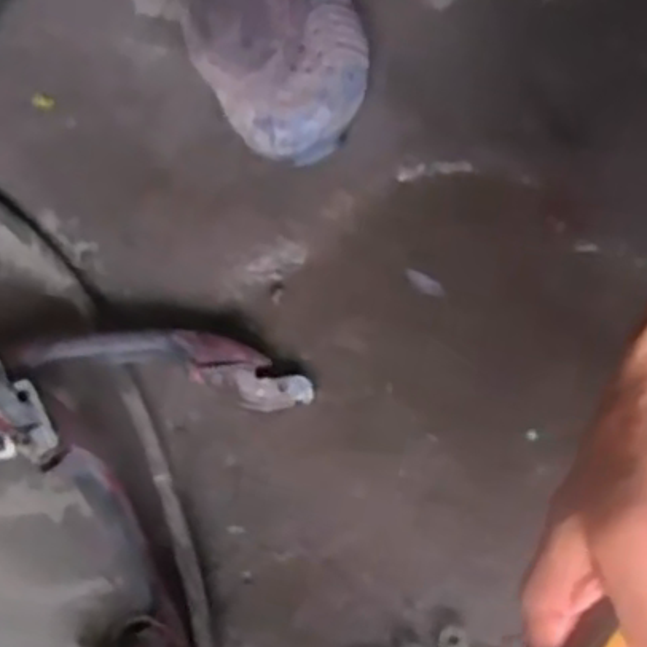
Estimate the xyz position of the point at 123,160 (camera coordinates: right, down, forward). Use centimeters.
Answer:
(-14.3, -11.4, 72.6)

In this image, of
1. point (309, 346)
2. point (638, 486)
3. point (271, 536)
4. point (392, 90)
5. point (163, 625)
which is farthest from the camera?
point (392, 90)

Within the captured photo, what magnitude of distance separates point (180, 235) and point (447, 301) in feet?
0.636

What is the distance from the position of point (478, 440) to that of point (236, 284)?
0.660 ft

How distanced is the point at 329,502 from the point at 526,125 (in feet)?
1.018

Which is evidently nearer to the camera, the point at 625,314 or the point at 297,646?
the point at 297,646

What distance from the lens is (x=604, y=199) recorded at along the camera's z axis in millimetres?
678

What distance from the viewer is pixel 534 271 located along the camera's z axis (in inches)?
26.36

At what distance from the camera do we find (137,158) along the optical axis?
72.6cm

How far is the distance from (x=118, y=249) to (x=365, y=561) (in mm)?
282

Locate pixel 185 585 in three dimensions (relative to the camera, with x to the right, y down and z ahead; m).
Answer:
(-0.086, 0.163, 0.582)

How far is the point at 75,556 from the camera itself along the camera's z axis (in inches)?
23.92

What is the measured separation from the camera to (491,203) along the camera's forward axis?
69.2 cm

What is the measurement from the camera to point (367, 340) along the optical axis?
66.3 centimetres

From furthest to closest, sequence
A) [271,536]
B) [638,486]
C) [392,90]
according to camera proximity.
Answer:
[392,90] → [271,536] → [638,486]

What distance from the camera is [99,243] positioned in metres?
0.695

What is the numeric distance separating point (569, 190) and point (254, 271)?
8.99 inches

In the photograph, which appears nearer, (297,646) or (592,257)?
(297,646)

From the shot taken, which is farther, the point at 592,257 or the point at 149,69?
the point at 149,69

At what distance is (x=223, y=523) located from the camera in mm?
611

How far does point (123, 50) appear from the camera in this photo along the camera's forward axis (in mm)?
762

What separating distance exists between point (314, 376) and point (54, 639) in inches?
9.46

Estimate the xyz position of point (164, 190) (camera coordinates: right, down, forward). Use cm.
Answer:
(-11.2, -9.2, 71.4)
